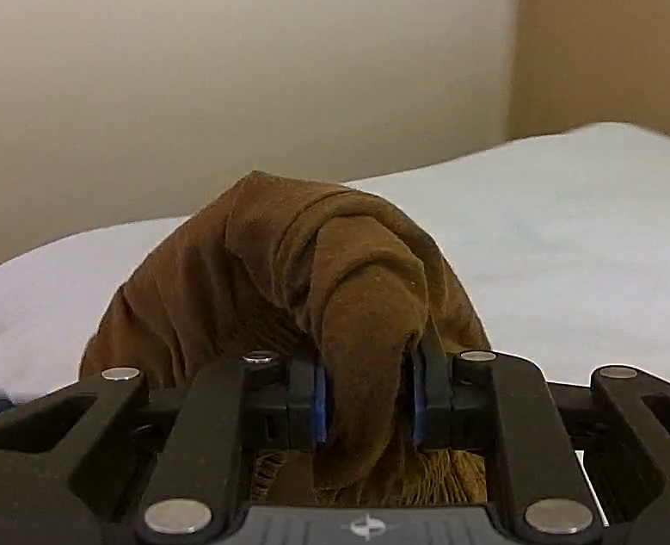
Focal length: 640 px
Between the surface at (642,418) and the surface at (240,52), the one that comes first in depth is the surface at (642,418).
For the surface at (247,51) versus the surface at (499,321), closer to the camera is the surface at (499,321).
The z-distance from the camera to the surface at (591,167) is 1059mm.
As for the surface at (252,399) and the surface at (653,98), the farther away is the surface at (653,98).
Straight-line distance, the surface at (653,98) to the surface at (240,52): 1511mm.
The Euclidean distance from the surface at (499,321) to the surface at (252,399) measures 552mm.
